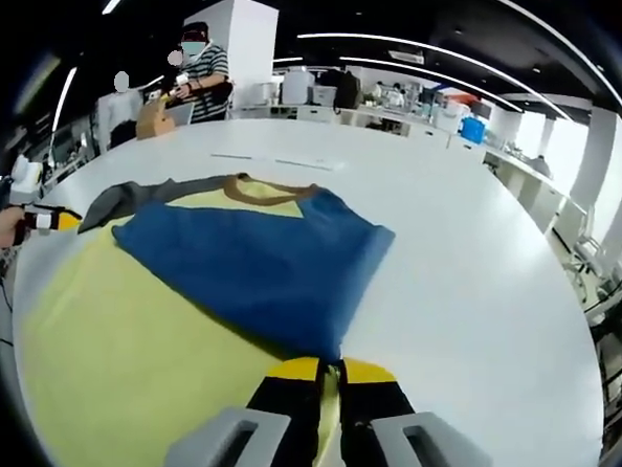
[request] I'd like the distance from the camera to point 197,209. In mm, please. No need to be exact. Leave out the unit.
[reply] 236
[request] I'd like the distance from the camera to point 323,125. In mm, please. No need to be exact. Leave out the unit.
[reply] 781
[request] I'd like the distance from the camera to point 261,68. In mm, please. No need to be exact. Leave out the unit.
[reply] 2433
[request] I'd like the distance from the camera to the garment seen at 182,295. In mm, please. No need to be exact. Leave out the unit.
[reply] 143
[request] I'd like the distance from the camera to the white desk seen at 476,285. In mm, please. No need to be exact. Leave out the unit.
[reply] 159
